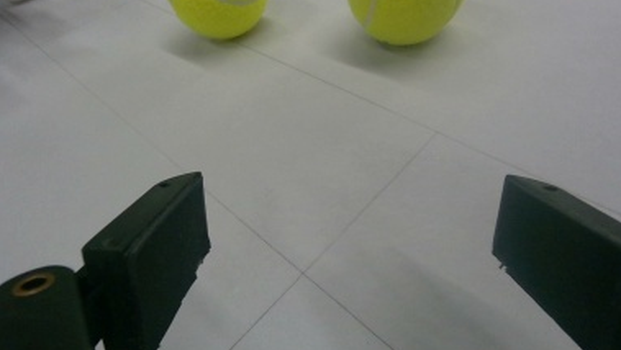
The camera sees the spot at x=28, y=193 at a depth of 18.1 centimeters.
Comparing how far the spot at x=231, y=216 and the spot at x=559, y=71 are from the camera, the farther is the spot at x=559, y=71.
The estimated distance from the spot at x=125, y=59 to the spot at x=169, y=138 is 10.4 centimeters.
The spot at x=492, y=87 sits 18.5 centimeters from the camera.
